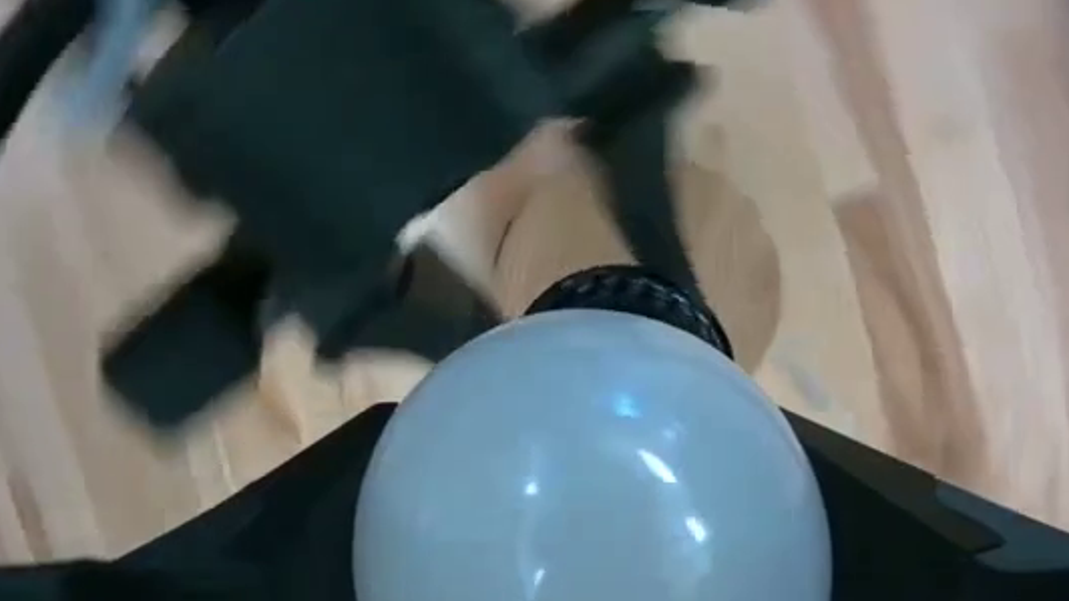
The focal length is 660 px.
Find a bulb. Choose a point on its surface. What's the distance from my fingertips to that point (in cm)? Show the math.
Where the fingertips would meet: at (595, 435), depth ≈ 10.9 cm
Bulb: at (595, 531), depth ≈ 7.2 cm
Forward = object depth - fingertip depth = 7.2 - 10.9 = -3.7 cm
Right of the fingertips ≈ -0.3 cm
Down from the fingertips ≈ 0.4 cm
Straight-line distance = sqrt(forward^2 + right^2 + down^2) = sqrt((-3.7)^2 + (-0.3)^2 + 0.4^2) = 3.7 cm
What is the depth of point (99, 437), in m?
0.391
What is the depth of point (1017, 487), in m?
0.362
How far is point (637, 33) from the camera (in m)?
0.143
